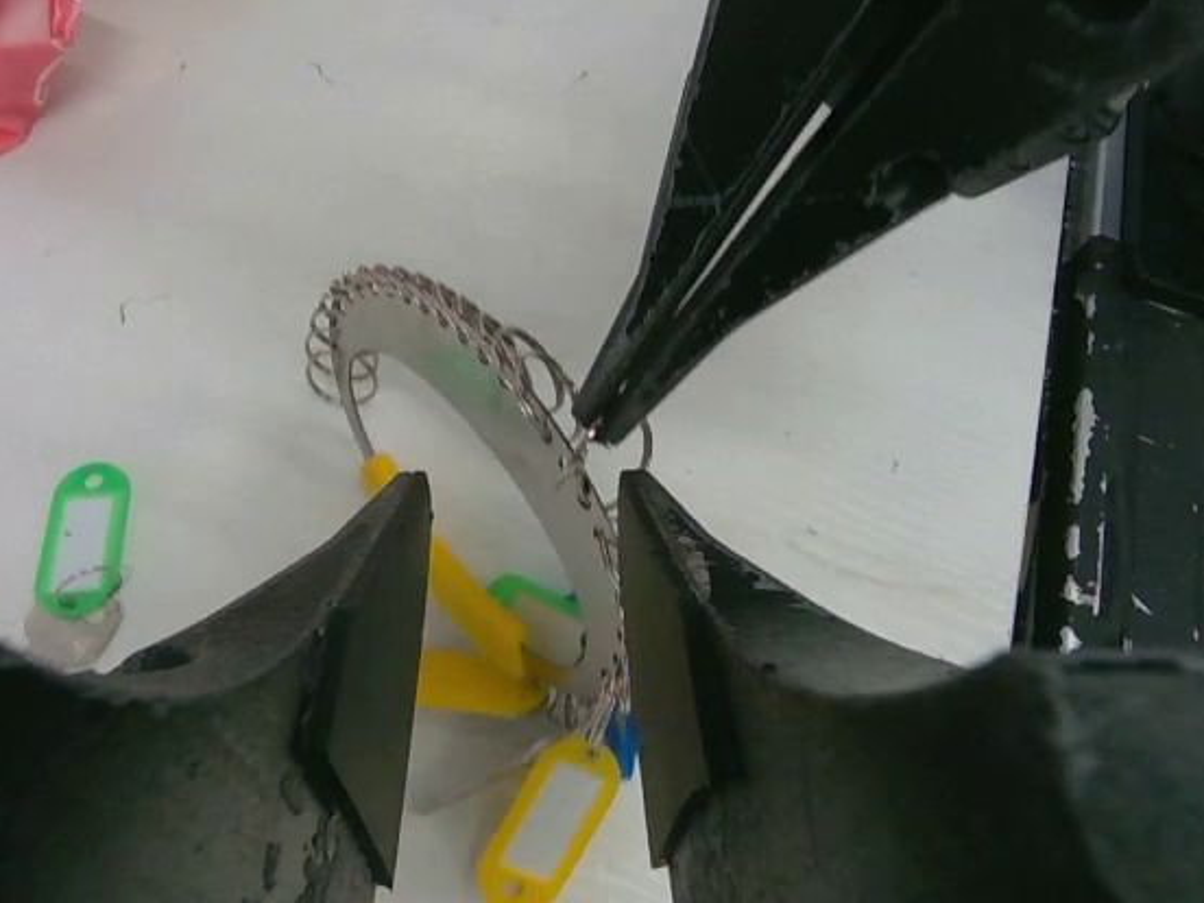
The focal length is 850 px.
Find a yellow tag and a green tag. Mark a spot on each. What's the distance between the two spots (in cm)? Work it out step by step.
Yellow tag: pixel (552, 821), depth ≈ 20.5 cm
Green tag: pixel (81, 544), depth ≈ 24.8 cm
Gap across the image ≈ 14.9 cm
Depth gap = 24.8 − 20.5 = 4.3 cm
Distance = √(gap across the image² + depth gap²) = √(14.9² + 4.3²) = 15.5 cm
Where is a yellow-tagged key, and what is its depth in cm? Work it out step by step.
Pixel: (461, 683)
Edge pixels: (479, 715), (485, 658)
Apparent size = √((485 − 479)² + (715 − 658)²) = 57 px
True size ≈ 1.4 cm
Distance = focal length × true size / apparent size = 850 × 1.4 / 57 = 20.9 cm
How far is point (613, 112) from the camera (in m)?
0.356
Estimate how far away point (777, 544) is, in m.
0.263
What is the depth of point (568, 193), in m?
0.331
